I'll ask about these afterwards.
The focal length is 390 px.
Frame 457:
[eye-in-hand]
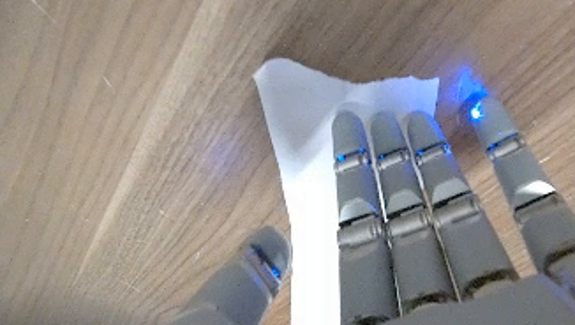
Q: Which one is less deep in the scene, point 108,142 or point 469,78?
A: That would be point 469,78.
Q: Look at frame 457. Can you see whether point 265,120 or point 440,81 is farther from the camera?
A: Point 265,120, I'd say.
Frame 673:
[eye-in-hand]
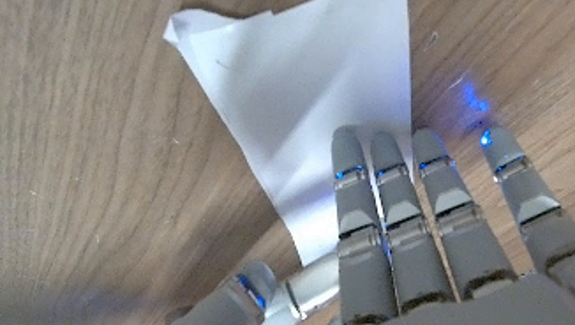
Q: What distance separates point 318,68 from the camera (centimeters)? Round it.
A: Point 318,68 sits about 16 cm away.
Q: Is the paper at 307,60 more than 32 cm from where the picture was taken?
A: Nope.
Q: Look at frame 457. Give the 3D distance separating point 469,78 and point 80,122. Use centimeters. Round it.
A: approx 19 cm
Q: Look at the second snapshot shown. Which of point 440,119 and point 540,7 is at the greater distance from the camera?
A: Probably point 440,119.
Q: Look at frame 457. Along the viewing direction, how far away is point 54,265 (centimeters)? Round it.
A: About 32 cm from the camera.
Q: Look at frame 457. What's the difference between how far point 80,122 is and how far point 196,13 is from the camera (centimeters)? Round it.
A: 5 cm more distance.
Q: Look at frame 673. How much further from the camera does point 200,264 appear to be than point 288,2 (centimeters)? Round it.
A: 13 cm more distance.
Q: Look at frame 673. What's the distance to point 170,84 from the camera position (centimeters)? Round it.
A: 18 cm.
